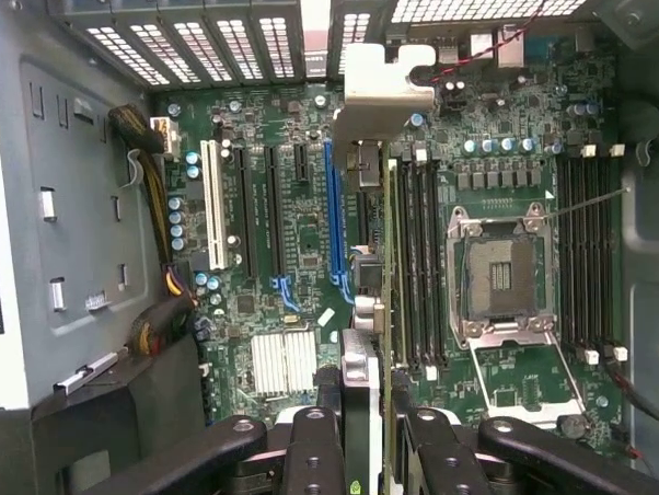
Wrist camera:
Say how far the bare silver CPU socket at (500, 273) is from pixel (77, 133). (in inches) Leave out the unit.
10.7
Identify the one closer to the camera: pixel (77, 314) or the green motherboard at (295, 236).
pixel (77, 314)
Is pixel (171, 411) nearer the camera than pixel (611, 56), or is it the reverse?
pixel (171, 411)
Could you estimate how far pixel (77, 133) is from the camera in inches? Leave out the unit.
8.2
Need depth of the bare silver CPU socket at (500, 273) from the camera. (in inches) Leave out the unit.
12.0
